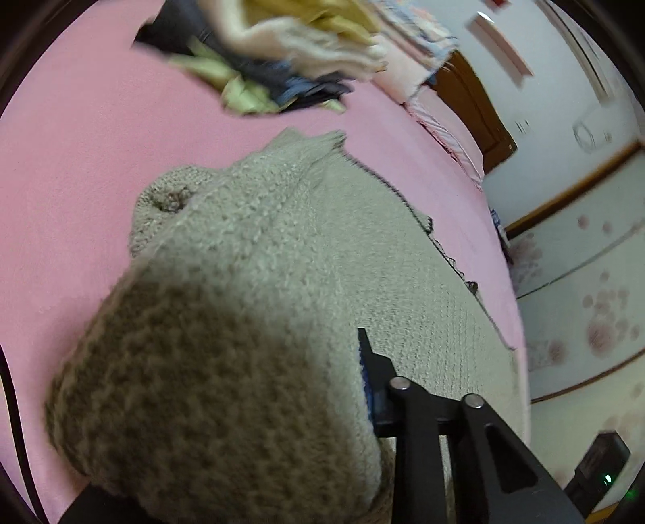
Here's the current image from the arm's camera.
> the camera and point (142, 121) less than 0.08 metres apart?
no
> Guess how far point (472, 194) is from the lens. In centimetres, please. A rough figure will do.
88 centimetres
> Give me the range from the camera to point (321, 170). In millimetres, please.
182 millimetres
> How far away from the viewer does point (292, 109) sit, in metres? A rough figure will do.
0.25 metres
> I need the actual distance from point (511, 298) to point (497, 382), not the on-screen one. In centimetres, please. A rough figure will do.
47 centimetres
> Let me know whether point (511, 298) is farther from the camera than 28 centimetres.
yes
